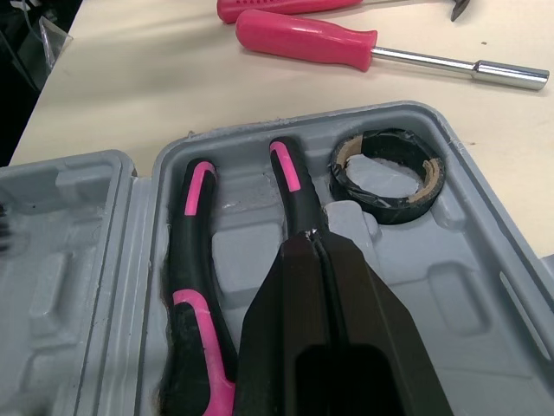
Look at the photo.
The estimated width of the black tape roll is forty-five millimetres.
The z-distance from the camera to the black tape roll is one hundred forty-six millimetres.
